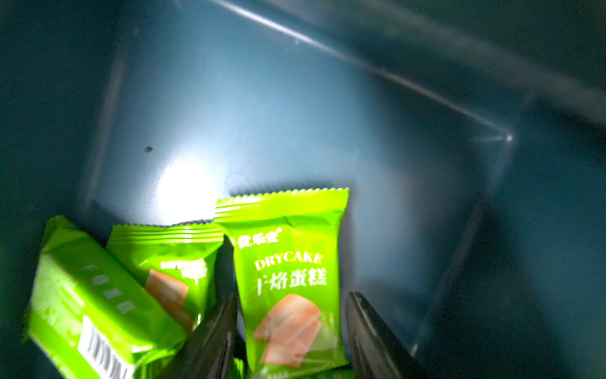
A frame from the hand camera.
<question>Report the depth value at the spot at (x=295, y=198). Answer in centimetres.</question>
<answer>Looks like 9.8 centimetres.</answer>
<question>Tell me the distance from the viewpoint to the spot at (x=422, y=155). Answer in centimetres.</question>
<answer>The camera is 10.9 centimetres from the spot at (x=422, y=155).</answer>
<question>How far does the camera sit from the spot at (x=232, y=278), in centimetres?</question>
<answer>11.0 centimetres.</answer>
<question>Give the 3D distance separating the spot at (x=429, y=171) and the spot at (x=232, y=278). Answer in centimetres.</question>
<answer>11.5 centimetres</answer>
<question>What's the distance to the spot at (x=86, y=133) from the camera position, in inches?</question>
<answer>About 3.8 inches.</answer>
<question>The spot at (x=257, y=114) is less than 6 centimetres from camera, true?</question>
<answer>no</answer>
